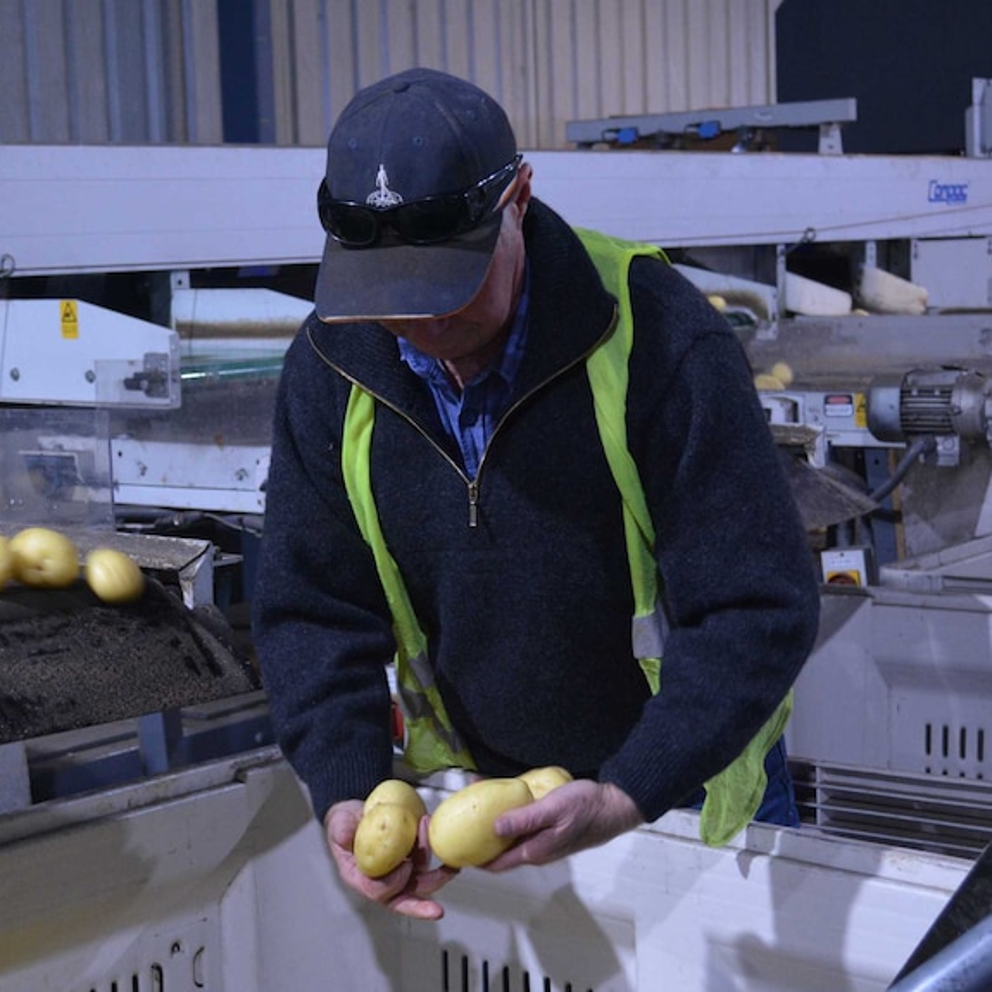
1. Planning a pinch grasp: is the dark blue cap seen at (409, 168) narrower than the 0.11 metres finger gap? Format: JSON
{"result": false}
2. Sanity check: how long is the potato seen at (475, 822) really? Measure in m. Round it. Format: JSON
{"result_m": 0.1}
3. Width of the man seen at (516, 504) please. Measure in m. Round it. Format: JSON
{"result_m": 0.5}
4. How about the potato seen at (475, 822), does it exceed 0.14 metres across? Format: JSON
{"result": false}
